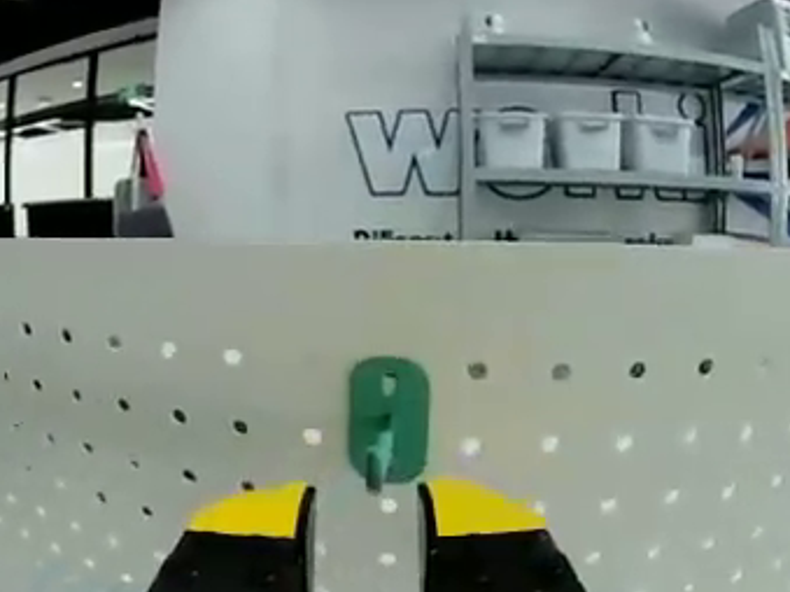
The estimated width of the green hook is 26 millimetres.
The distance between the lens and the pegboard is 129 millimetres.
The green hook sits 148 millimetres from the camera.
